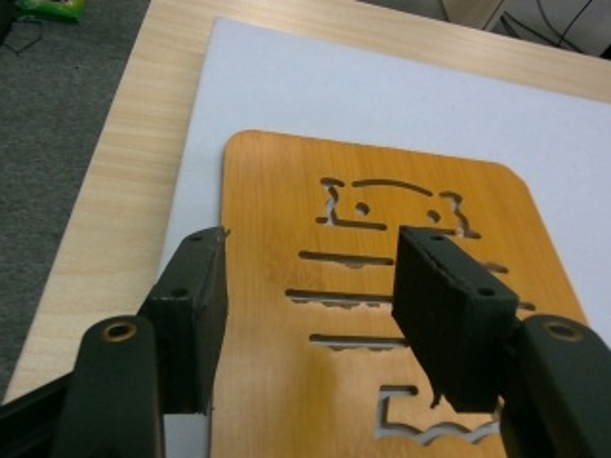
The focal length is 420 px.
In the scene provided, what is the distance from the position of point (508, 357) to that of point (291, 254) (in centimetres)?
8.4

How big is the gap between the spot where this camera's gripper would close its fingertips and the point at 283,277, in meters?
0.029

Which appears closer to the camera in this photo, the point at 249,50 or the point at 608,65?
the point at 249,50

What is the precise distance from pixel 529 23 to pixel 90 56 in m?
1.807

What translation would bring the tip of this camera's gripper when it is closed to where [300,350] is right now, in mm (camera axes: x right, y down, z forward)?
(-3, 30, 14)

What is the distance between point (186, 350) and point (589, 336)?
0.065 metres

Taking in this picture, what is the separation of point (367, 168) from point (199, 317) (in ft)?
0.403

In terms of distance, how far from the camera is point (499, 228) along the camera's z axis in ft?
0.590

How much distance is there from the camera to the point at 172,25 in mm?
237

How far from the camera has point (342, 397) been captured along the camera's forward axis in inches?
4.88

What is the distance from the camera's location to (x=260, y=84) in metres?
0.196

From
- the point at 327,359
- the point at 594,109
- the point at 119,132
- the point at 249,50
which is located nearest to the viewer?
the point at 327,359

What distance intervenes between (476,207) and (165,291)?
0.493 feet

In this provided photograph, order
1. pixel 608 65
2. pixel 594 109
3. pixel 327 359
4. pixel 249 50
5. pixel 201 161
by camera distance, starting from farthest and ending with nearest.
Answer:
pixel 608 65
pixel 594 109
pixel 249 50
pixel 201 161
pixel 327 359

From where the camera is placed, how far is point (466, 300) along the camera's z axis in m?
0.073

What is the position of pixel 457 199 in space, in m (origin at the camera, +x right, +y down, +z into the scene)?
(0.066, -0.013, 0.185)

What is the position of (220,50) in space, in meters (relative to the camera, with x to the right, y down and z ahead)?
(-0.042, -0.089, 0.202)

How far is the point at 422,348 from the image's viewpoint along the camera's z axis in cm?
9.0

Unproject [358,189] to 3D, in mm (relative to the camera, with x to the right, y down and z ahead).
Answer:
(21, -16, 170)

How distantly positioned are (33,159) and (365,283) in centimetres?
97.7

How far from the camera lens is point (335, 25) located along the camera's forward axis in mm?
280

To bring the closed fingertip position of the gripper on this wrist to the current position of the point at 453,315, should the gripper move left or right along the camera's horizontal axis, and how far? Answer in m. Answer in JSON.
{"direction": "right", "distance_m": 0.025}

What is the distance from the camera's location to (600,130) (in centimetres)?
25.1

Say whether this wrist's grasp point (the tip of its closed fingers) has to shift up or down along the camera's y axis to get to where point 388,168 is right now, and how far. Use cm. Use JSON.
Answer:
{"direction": "up", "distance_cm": 3.4}

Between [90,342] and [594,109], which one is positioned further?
[594,109]

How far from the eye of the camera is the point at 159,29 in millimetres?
232

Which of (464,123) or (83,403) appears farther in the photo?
(464,123)
